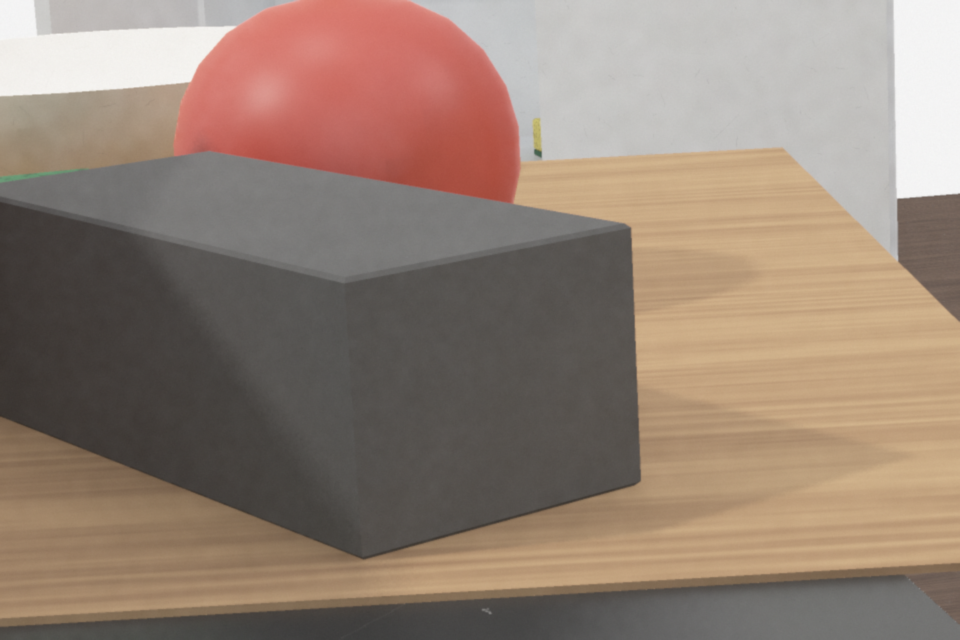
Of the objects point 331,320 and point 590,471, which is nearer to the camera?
point 331,320

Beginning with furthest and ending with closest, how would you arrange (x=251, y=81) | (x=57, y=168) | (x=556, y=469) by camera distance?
(x=57, y=168) > (x=251, y=81) > (x=556, y=469)

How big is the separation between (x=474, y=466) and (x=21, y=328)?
4.74 inches

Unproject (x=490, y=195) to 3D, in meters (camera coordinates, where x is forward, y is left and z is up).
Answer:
(0.552, -0.002, 0.028)

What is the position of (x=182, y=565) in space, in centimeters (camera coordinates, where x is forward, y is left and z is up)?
(39.6, 4.8, -4.0)

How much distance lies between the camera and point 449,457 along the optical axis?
0.40 meters

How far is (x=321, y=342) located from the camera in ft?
1.28

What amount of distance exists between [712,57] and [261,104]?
5.919ft

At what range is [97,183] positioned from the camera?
0.49 metres

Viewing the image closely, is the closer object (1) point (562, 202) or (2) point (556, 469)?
(2) point (556, 469)

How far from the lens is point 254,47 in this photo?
0.55m

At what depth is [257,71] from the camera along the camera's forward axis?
54.0cm

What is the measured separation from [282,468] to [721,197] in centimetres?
32.2

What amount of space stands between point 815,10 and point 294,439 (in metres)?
1.94

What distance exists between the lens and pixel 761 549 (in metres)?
0.39

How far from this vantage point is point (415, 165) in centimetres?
53.6

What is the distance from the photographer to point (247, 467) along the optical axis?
16.46 inches

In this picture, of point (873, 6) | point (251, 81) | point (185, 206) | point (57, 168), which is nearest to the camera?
point (185, 206)

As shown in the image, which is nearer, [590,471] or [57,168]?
[590,471]

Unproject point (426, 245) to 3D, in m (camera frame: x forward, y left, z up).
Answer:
(0.406, 0.009, 0.012)

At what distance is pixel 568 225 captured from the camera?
418mm

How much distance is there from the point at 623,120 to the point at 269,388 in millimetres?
1945

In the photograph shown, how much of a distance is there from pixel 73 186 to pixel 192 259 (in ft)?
0.25
